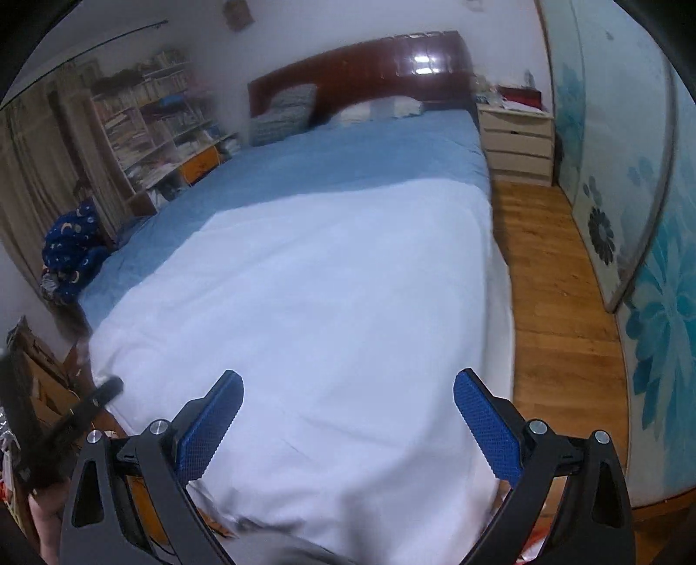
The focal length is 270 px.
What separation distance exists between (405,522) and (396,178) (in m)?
0.741

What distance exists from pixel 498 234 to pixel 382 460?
4.187ft

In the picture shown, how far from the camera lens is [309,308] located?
1.250ft

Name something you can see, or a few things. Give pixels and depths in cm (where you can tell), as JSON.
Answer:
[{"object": "blue cover", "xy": [349, 157], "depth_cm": 93.5}, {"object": "wooden floor strip", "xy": [553, 295], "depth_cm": 84.9}, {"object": "dark wooden headboard", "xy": [361, 65]}]

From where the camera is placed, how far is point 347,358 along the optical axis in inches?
12.00

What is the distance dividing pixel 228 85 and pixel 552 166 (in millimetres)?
3027

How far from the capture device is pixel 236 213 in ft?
2.693

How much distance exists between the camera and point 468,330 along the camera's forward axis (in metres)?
0.314

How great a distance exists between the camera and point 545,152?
117.6cm

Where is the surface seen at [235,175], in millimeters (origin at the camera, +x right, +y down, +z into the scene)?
(-635, -692, 1302)

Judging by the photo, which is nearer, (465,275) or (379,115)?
(465,275)

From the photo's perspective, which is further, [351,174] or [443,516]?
[351,174]

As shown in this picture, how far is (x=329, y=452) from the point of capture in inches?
8.97

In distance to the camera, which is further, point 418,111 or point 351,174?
point 418,111

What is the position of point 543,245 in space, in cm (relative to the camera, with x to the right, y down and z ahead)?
(95.9, -25.7, 103.1)

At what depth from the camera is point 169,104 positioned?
1.679 meters

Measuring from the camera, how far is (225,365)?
13.58 inches

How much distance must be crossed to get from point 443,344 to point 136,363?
56.7 cm
